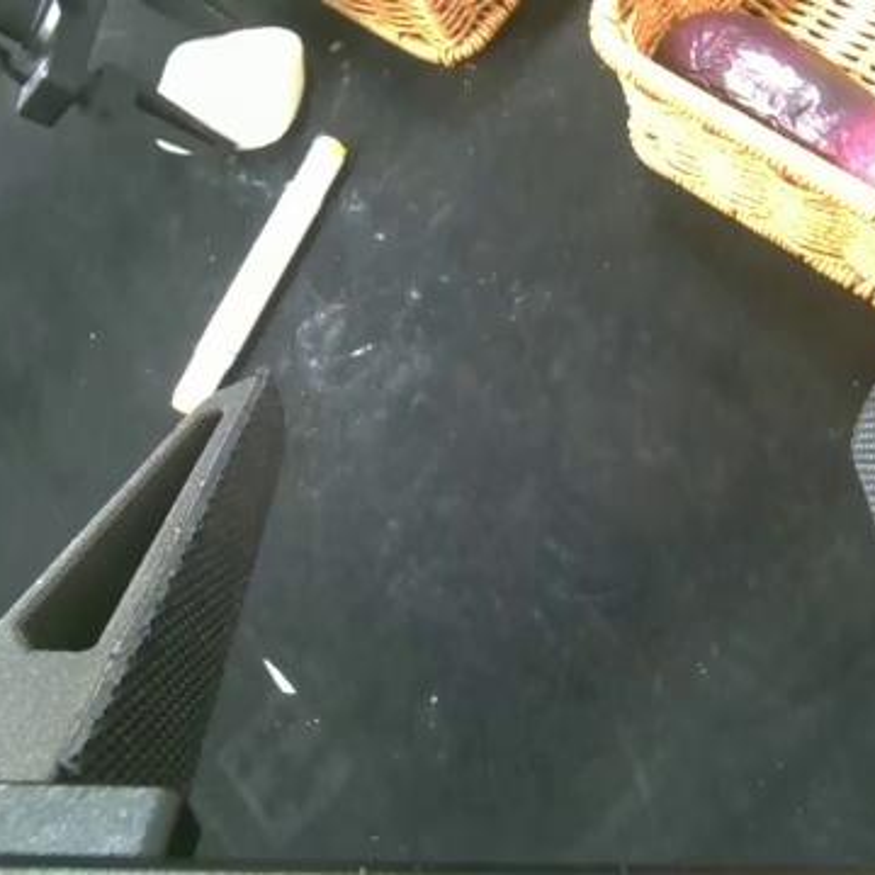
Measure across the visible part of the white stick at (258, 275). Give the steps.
Actual size ≈ 15.5 cm
Endpoints: (182, 413), (334, 141)
Size in the image = √((334 - 182)² + (413 - 141)²) = 312 px
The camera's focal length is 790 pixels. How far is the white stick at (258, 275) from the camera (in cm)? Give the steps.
Distance = focal length × actual size / size in the image = 790 × 15.5 / 312 = 39.2 cm
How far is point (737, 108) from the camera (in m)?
0.279
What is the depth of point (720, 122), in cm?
25.4
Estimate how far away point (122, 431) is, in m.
0.408
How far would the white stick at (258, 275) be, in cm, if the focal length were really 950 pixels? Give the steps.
Distance = focal length × actual size / size in the image = 950 × 15.5 / 312 = 47.2 cm
